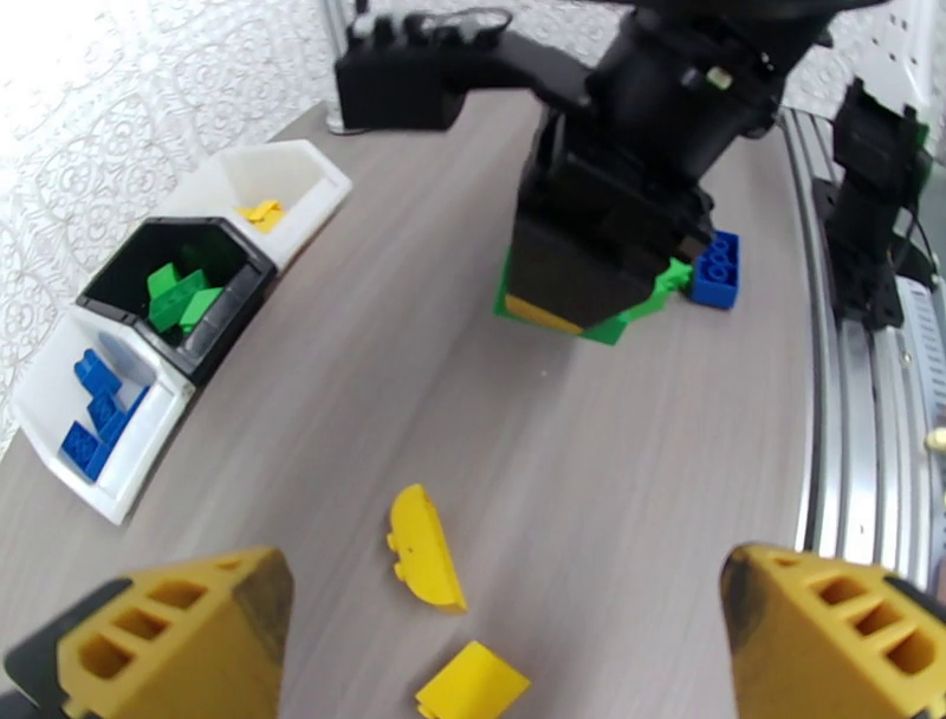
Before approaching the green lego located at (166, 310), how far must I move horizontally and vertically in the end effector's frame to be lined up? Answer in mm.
Left: 299 millimeters, down: 58 millimeters.
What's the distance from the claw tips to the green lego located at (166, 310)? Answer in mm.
415 millimeters.
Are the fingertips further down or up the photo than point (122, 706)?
Up.
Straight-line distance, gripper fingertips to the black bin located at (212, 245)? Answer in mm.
388 millimeters.
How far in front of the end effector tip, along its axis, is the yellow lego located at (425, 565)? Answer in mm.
79 millimeters.
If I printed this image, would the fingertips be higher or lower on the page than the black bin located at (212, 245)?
Lower.
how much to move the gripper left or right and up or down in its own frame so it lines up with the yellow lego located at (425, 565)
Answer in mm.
Left: 35 millimeters, down: 100 millimeters.
